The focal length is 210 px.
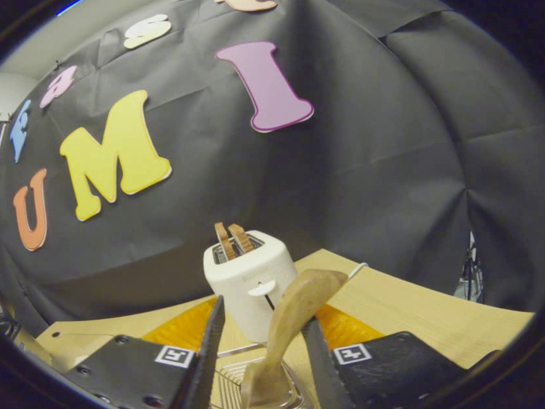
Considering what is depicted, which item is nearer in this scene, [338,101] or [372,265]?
[338,101]

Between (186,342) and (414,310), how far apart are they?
303 millimetres

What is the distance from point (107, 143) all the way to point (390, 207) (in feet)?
2.533

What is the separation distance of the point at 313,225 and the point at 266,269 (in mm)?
306

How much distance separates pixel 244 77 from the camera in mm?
438

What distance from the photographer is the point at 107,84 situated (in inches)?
16.52

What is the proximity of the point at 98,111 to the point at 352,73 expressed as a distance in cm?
73.0

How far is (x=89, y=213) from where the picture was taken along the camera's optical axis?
0.428 meters

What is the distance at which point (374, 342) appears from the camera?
6.4 cm

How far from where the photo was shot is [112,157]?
0.428 meters

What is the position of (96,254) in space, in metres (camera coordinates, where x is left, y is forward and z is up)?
(0.486, 0.431, -0.150)

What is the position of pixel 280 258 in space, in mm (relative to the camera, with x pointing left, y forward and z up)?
(-12, 270, -79)

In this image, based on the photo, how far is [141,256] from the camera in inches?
17.82

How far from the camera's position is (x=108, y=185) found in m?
0.431

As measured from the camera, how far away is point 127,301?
463 millimetres

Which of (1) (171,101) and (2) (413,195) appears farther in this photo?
(2) (413,195)

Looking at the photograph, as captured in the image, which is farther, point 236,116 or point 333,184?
point 333,184

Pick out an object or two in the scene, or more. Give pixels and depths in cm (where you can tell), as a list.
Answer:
- toaster (249, 279): 24.9 cm
- wooden spoon (290, 324)
- chopstick holder (228, 392)
